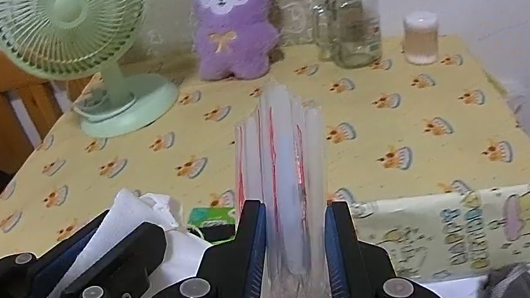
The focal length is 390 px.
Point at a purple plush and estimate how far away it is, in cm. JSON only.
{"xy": [235, 38], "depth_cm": 58.8}
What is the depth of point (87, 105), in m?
0.581
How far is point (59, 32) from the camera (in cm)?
40.2
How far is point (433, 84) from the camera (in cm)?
52.3
